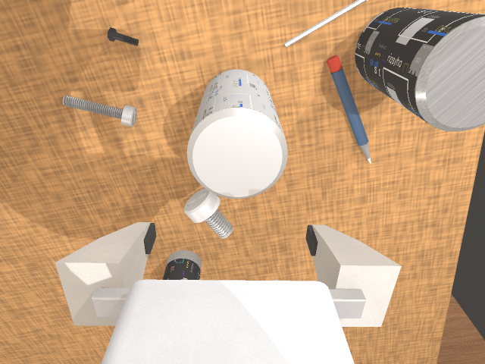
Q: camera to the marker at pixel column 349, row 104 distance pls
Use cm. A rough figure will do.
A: It's about 30 centimeters away.
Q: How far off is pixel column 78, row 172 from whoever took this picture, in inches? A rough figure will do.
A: Close to 14 inches.
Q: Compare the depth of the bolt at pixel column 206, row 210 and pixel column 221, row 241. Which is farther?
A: Pixel column 221, row 241 is further.
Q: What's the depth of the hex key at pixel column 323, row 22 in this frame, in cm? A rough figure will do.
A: 28 centimeters from the camera.
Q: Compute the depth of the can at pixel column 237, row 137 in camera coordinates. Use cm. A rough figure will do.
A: Maybe 20 centimeters.
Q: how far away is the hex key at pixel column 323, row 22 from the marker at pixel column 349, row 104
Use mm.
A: The distance is about 76 millimeters.
